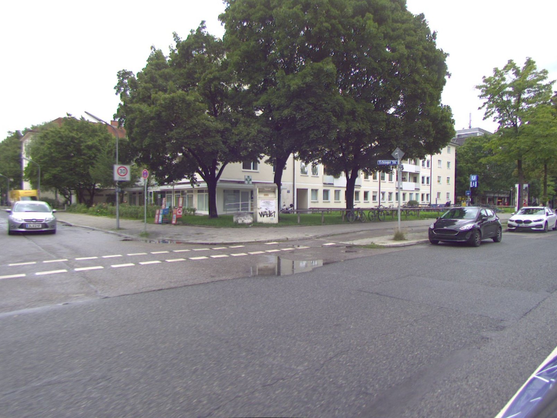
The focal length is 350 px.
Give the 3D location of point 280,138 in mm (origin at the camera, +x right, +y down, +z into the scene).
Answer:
(109, -3598, 18439)

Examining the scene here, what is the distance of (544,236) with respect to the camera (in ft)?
54.0

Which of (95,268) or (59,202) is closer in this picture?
(95,268)

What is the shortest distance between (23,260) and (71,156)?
40.3m

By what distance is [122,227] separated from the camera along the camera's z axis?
18.9m

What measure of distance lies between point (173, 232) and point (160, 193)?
29371 mm

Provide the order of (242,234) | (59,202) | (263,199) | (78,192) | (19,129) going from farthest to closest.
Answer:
1. (19,129)
2. (59,202)
3. (78,192)
4. (263,199)
5. (242,234)

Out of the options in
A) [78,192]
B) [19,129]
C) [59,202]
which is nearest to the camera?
[78,192]

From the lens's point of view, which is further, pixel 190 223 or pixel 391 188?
pixel 391 188

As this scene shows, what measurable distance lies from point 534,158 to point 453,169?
4023 centimetres

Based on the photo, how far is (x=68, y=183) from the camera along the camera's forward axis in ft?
136

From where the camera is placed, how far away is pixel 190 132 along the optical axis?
16.1 metres

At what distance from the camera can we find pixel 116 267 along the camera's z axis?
7.98m

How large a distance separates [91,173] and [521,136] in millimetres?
40402

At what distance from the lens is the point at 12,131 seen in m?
72.9

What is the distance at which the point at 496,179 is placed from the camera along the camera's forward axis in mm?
72573

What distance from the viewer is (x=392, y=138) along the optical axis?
768 inches

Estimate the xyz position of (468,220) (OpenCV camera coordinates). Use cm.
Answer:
(700, 40, 1300)

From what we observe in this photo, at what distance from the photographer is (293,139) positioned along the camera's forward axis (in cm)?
1766

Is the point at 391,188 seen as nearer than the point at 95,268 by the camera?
No

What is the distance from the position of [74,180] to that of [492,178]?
76.1 meters

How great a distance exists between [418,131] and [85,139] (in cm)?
3899

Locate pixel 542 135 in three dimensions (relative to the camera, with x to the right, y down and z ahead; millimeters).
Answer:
(18306, -4927, 24545)
